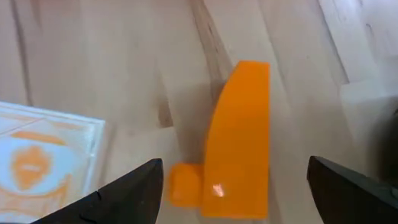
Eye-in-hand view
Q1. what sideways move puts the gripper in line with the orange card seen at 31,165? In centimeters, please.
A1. left: 11.6 cm

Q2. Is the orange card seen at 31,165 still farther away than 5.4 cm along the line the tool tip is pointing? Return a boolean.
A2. false

